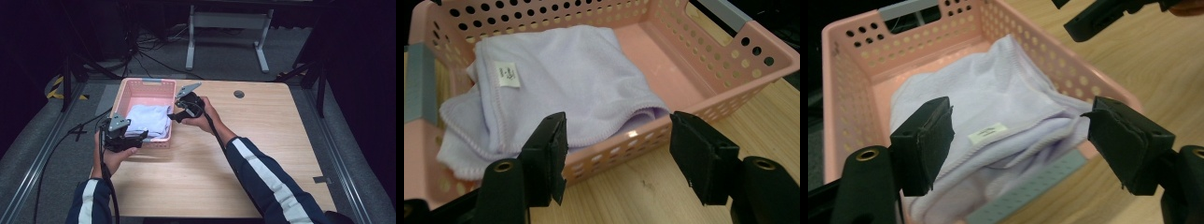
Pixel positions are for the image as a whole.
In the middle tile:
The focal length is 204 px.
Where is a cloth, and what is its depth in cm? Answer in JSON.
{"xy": [563, 74], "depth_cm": 21.1}
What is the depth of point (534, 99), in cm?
18.3
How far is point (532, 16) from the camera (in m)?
0.249
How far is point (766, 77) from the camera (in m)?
0.160
